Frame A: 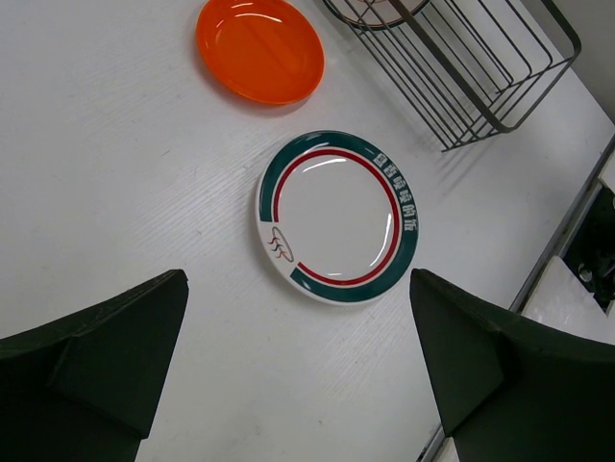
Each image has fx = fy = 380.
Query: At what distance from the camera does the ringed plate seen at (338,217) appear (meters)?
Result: 0.431 m or so.
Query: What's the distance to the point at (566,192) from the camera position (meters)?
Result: It's 0.608 m away.
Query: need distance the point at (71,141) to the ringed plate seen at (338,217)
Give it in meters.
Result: Somewhere around 0.277 m.
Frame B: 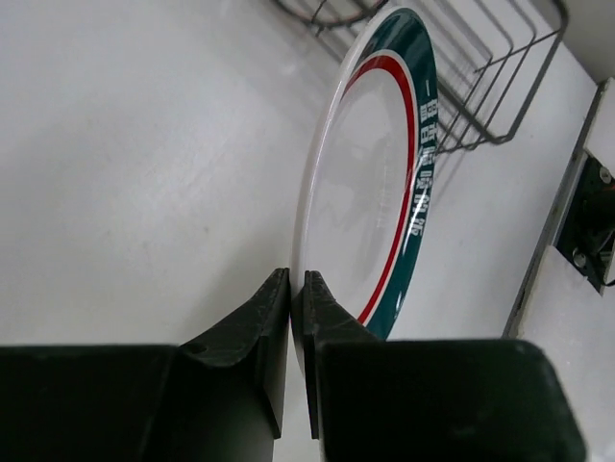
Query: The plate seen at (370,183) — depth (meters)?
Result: 0.230 m.
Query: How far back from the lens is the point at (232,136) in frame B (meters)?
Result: Roughly 0.366 m from the viewpoint.
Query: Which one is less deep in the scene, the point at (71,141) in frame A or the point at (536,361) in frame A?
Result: Closer: the point at (536,361) in frame A
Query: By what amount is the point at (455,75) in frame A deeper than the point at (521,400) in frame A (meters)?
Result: My estimate is 0.331 m.
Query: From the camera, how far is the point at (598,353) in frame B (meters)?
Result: It's 0.540 m away.
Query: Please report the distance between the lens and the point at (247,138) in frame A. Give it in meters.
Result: It's 0.416 m away.
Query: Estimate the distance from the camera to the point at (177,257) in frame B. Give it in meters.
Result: The point at (177,257) in frame B sits about 0.328 m away.
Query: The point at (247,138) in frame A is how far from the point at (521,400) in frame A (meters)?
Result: Close to 0.388 m.
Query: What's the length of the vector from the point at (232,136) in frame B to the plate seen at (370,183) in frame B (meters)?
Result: About 0.189 m.
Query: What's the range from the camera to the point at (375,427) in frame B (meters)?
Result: Looks like 0.029 m.
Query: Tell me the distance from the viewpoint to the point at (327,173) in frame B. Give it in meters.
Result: Close to 0.185 m.
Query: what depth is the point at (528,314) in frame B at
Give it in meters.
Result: Somewhere near 0.493 m.
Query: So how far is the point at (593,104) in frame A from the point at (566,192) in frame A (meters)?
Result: It's about 0.225 m.
